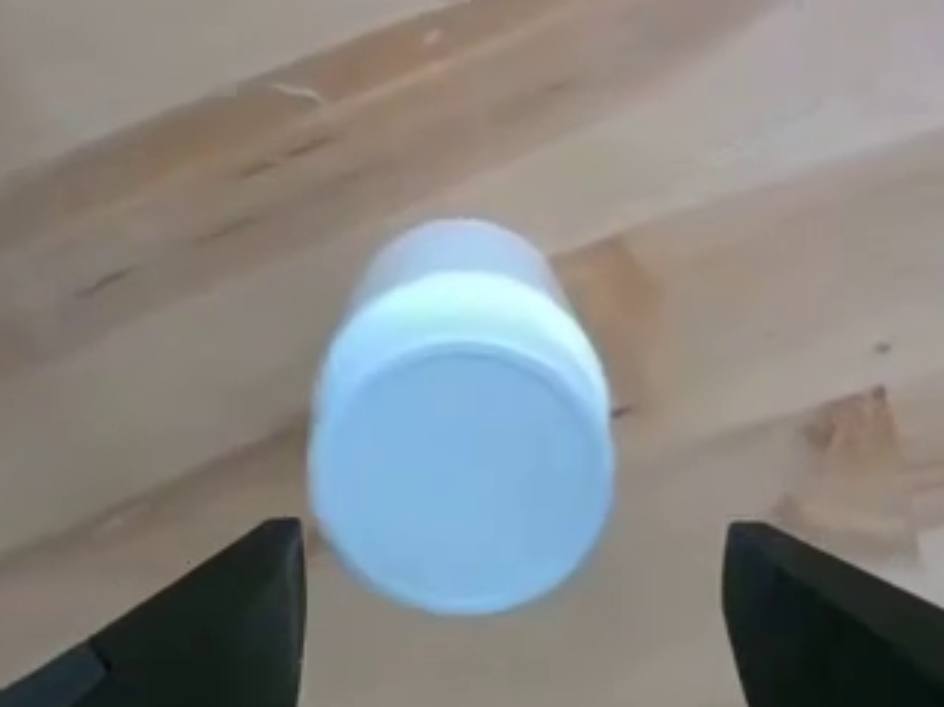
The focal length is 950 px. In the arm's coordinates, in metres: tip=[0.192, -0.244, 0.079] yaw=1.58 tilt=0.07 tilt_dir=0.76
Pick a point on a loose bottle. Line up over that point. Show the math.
Loose bottle: pixel (460, 457)
Spot straight below the gripper: (519, 564)
Error right in the image ≈ -0.007 m
Error up in the image ≈ 0.014 m
Image right, in the arm's axes = (cos(yaw), sin(yaw)) = (cos(1.58), sin(1.58)) = (-0.009, 1.000)
Image up, in the arm's axes = (-sin(yaw), cos(yaw)) = (-1.000, -0.009)
Move = error right × image right + error up × image up = -0.007 × (-0.009, 1.000) + 0.014 × (-1.000, -0.009) = (-0.014, -0.007) m
Goal = tip + move = (0.192, -0.244) + (-0.014, -0.007) = (0.178, -0.251) m
Distance to move = √((-0.014)² + (-0.007)²) = 0.016 m
Lined up before moving (within 0.02 m)? 0.016 < 0.02, so yes
